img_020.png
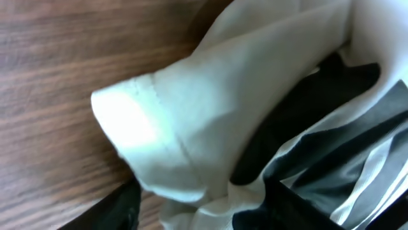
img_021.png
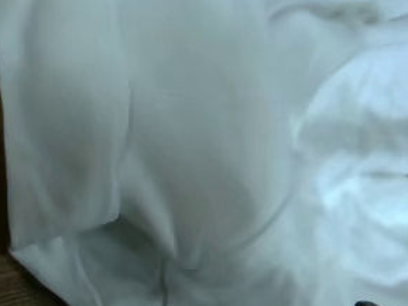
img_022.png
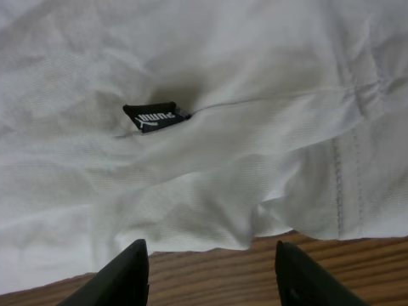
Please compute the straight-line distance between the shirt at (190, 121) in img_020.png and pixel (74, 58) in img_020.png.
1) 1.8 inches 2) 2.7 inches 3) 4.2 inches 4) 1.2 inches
1
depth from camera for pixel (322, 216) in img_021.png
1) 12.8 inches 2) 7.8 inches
2
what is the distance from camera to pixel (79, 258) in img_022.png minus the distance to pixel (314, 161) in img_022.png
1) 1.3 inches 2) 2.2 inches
2
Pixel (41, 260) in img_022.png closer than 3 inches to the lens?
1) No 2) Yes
1
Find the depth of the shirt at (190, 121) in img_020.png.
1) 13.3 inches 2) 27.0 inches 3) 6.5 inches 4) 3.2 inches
4
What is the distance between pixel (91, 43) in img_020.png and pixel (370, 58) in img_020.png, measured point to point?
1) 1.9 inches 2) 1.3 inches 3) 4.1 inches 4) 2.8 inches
3
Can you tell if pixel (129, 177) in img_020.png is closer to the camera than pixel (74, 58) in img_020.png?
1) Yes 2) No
2
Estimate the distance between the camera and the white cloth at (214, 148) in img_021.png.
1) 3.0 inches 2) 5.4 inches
2
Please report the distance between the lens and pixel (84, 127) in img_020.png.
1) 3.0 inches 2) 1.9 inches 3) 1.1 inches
1
